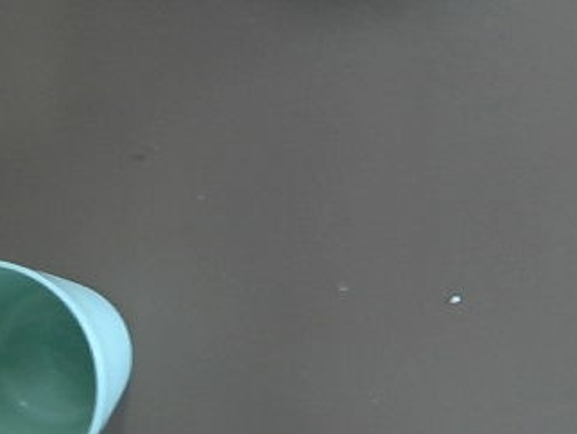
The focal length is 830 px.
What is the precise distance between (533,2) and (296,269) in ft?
0.458

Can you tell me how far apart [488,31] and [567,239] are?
0.087m

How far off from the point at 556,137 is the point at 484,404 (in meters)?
0.107

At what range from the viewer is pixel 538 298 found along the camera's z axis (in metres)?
0.320

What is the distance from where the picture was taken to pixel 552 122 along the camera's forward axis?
323 millimetres

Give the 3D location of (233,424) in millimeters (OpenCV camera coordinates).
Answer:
(-21, 81, 323)

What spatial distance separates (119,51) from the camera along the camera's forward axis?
1.090ft

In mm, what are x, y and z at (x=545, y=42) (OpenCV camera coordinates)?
(100, -68, 325)

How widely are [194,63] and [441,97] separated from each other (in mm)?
99

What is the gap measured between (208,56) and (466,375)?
0.161 metres

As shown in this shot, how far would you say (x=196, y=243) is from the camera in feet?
1.074

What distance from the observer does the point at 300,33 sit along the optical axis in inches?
12.97

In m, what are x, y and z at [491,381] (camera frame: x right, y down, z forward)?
(0.078, 0.063, 0.319)

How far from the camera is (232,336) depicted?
32.5cm

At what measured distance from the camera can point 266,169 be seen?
0.327 metres

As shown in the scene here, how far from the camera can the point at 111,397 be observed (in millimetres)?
287

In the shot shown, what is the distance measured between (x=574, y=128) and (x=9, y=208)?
225 mm

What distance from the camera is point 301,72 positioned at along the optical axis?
1.078 ft
